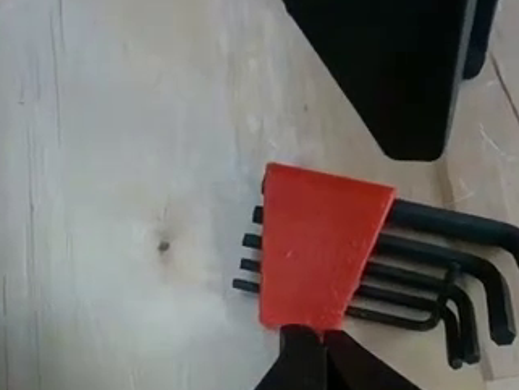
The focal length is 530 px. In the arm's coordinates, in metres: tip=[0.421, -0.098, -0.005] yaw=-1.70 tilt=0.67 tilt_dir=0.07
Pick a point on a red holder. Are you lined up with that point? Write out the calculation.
Red holder: at (322, 245)
Spot straight below the gripper: (328, 357)
Gap right in the picture ≈ -0.001 m
Gap up in the picture ≈ 0.023 m
Picture right, in the arm's axes = (cos(yaw), sin(yaw)) = (cos(-1.70), sin(-1.70)) = (-0.129, -0.992)
Picture up, in the arm's axes = (-sin(yaw), cos(yaw)) = (0.992, -0.129)
Move = gap right × picture right + gap up × picture up = -0.001 × (-0.129, -0.992) + 0.023 × (0.992, -0.129) = (0.023, -0.002) m
New position = tip + move = (0.421, -0.098) + (0.023, -0.002) = (0.444, -0.100) m
Distance to move = √(0.023² + (-0.002)²) = 0.023 m
Lined up (within 0.02 m)? 0.023 ≥ 0.02, so no
